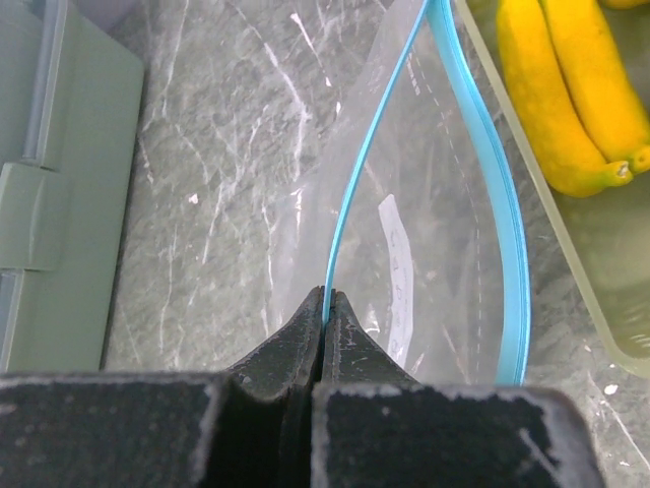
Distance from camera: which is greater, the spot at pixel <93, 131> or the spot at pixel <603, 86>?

the spot at pixel <93, 131>

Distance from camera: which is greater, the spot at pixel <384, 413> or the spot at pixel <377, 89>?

the spot at pixel <377, 89>

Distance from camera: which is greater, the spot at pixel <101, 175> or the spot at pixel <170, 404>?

the spot at pixel <101, 175>

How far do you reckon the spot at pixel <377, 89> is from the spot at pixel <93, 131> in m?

0.29 m

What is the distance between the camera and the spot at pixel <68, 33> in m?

0.41 m

